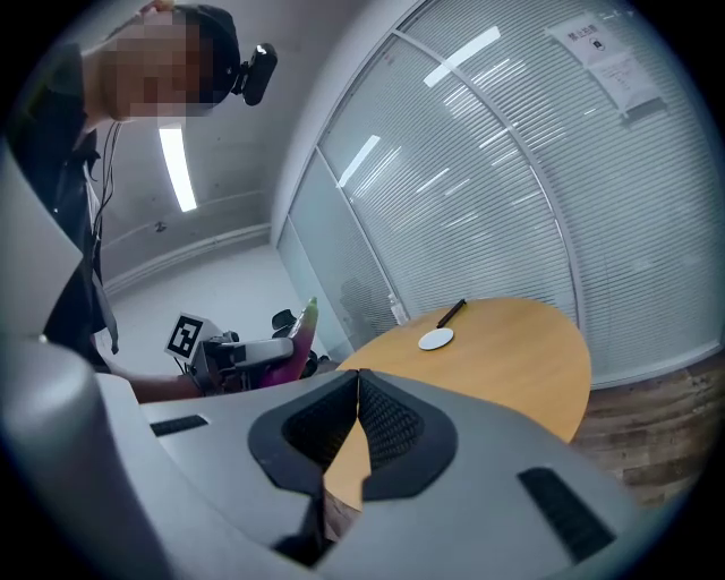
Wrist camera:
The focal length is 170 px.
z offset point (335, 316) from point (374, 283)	0.8 metres
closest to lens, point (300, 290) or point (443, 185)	point (443, 185)
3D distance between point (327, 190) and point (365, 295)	1.0 metres
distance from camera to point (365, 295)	1.6 metres
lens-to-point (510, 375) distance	0.3 metres
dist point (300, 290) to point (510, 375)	2.8 metres
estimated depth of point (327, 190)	1.4 metres
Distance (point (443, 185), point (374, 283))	0.9 metres
